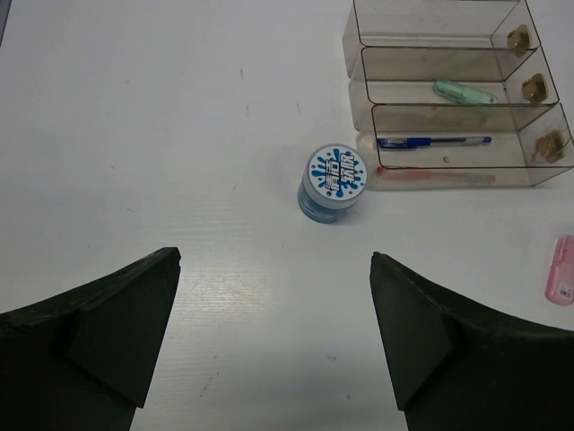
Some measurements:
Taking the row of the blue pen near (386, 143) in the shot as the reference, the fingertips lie below it.
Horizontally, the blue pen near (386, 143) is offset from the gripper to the right.
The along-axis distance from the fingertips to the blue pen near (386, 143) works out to 265 millimetres.
